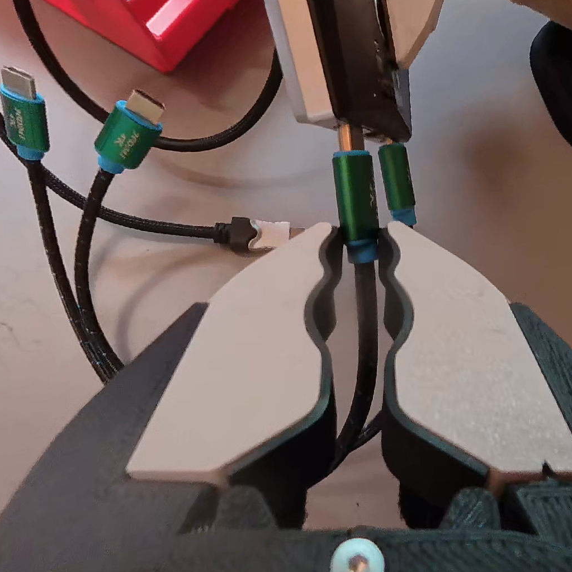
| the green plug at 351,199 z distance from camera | 127 mm. |
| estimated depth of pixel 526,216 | 289 mm. |
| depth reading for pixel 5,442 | 288 mm. |
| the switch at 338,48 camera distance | 119 mm. |
